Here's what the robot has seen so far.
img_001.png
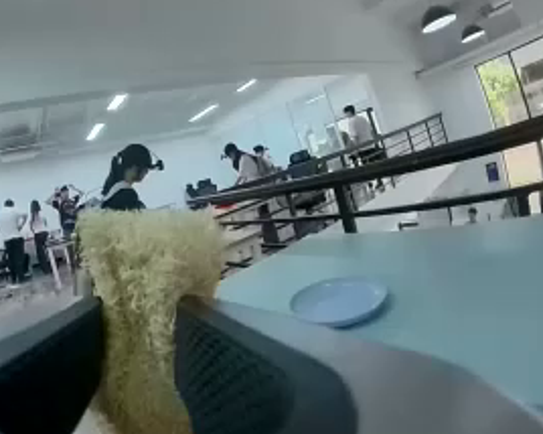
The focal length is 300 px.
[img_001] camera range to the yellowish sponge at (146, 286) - 0.10 m
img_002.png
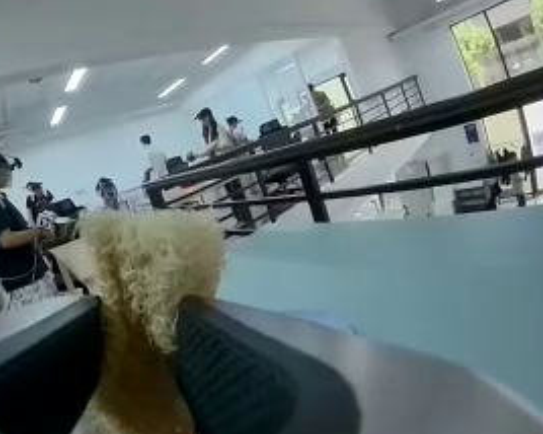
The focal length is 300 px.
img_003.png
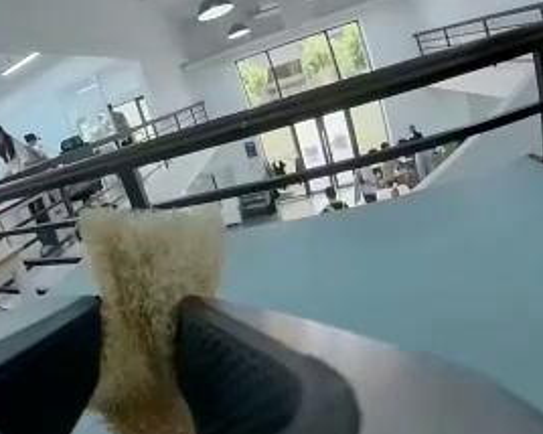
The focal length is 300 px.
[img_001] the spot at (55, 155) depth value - 4.83 m
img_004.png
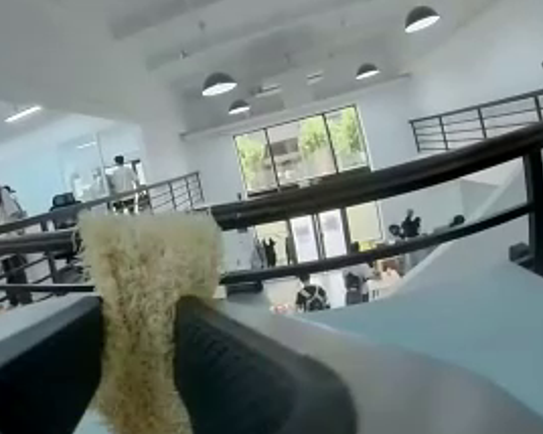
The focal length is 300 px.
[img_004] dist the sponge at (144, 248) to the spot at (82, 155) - 5.86 m
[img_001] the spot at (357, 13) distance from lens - 5.52 m
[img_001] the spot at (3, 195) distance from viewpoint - 4.21 m
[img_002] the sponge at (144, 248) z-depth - 0.10 m
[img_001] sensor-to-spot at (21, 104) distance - 1.64 m
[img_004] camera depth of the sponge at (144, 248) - 0.10 m
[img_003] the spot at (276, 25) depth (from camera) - 5.85 m
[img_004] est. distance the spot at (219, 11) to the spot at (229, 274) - 4.70 m
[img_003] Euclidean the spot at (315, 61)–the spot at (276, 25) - 1.14 m
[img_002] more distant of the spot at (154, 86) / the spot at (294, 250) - the spot at (154, 86)
